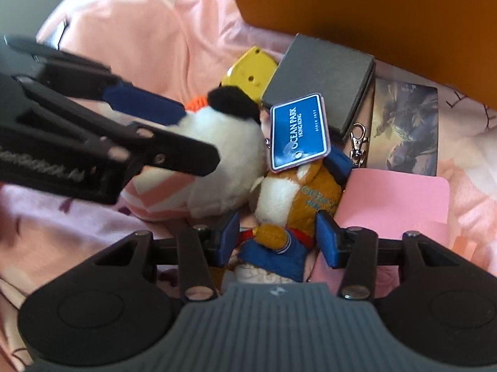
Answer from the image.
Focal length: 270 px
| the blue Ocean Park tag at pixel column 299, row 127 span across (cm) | 3.8 |
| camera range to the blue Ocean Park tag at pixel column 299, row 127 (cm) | 17.4 |
